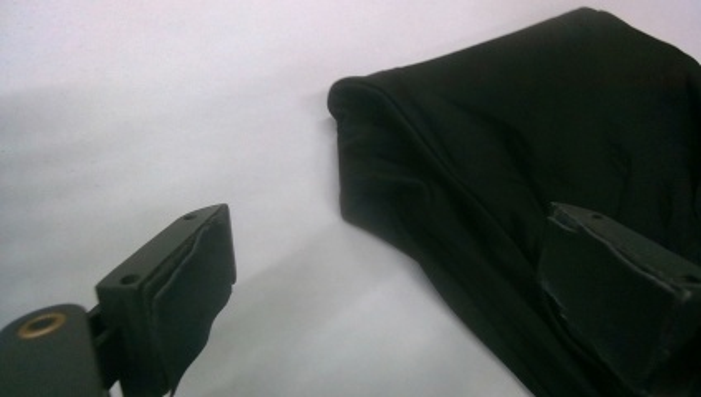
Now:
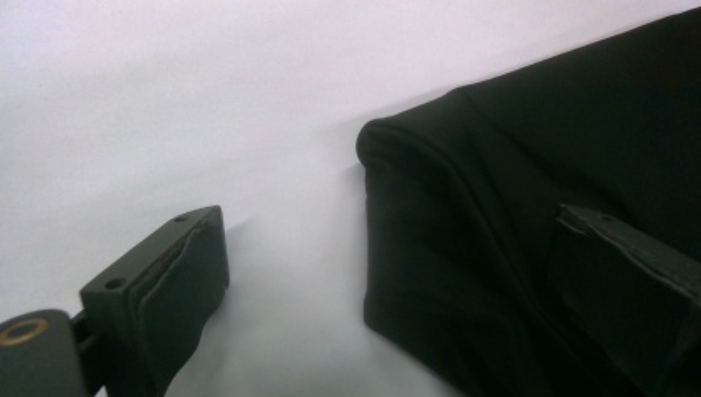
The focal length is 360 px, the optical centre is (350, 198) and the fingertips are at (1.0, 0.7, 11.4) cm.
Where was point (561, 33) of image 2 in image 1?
[476, 32]
